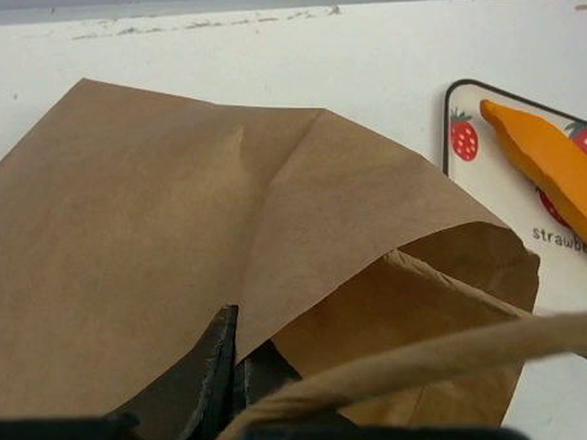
How much more distant than the spot at <128, 25> is the spot at <491, 99>? Tell me briefly.
Measured from the camera, the spot at <491, 99> sits behind the spot at <128, 25> by 10.7 cm.

Is the spot at <562, 233> out past 90 cm from the camera? Answer yes or no.
no

I want to know how far the spot at <25, 341> is from the camera. Tell me briefly.
The range from the camera to the spot at <25, 341> is 26.6 cm.

Tell me if the spot at <443, 76> is nearer to the camera than 120 cm. Answer yes or no.
yes

Please report the distance between the lens and the spot at <286, 5>. Tell me briefly.
The spot at <286, 5> has a depth from the camera of 55.2 cm.

Where along the depth axis is the spot at <384, 83>, counting from the camera? Tell me briefly.
In this image, the depth of the spot at <384, 83> is roughly 55.7 cm.

